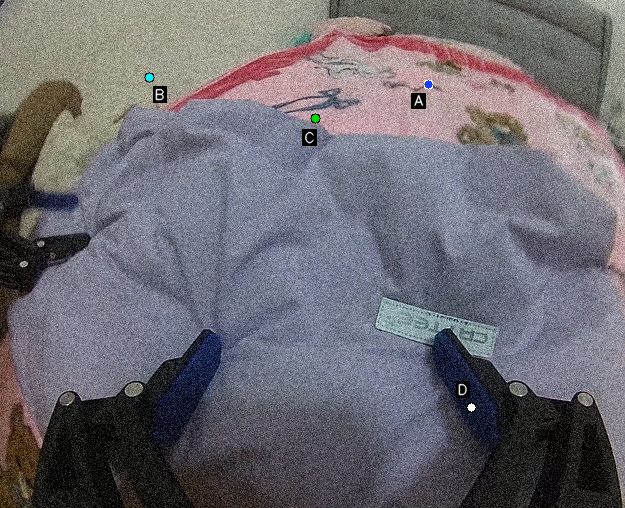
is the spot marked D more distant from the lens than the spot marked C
No.
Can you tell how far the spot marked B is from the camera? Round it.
26 inches.
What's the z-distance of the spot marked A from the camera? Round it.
21 inches.
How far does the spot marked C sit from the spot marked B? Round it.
28 inches.
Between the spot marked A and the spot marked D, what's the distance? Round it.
28 inches.
